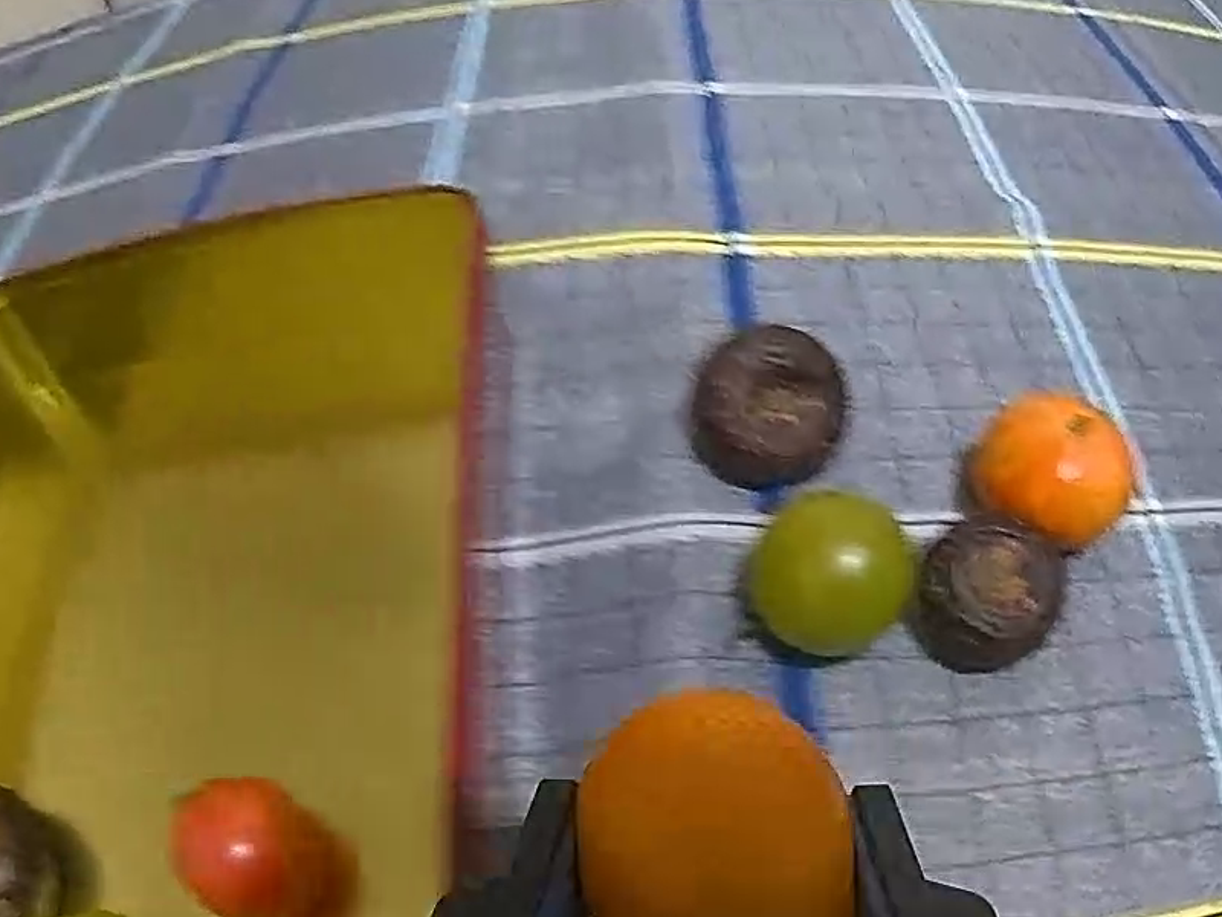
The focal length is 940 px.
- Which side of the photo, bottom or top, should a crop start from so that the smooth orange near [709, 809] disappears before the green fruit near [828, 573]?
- bottom
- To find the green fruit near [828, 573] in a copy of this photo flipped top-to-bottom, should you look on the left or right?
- right
